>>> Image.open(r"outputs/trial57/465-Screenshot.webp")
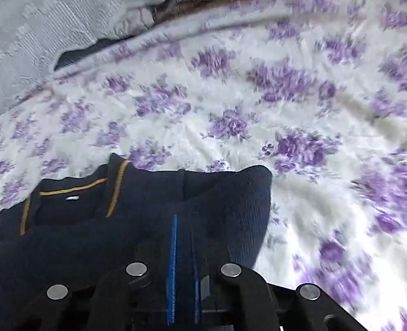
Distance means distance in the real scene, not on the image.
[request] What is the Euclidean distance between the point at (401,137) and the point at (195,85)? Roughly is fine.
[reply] ~230 millimetres
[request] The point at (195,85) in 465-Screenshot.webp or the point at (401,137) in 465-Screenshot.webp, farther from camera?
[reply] The point at (195,85) in 465-Screenshot.webp
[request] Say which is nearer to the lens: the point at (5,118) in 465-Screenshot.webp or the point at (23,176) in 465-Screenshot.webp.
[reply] The point at (23,176) in 465-Screenshot.webp
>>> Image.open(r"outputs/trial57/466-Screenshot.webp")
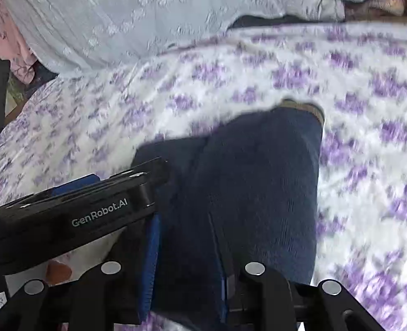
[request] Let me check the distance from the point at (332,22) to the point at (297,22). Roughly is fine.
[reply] ~85 millimetres
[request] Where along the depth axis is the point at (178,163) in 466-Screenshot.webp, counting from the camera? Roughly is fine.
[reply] ~247 millimetres
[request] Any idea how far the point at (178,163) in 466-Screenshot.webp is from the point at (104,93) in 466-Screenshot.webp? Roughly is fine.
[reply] ~478 millimetres
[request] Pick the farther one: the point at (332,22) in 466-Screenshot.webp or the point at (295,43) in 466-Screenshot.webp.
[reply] The point at (332,22) in 466-Screenshot.webp
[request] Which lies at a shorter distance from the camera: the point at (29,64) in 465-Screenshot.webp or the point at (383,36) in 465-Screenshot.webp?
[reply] The point at (383,36) in 465-Screenshot.webp
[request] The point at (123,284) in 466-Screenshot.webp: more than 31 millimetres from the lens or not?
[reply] Yes
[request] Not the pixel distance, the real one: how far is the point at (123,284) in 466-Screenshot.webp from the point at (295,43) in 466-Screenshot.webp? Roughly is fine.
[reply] ~456 millimetres
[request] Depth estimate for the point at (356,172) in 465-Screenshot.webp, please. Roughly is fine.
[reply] ~162 millimetres
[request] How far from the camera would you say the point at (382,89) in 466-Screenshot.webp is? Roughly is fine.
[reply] ~274 millimetres
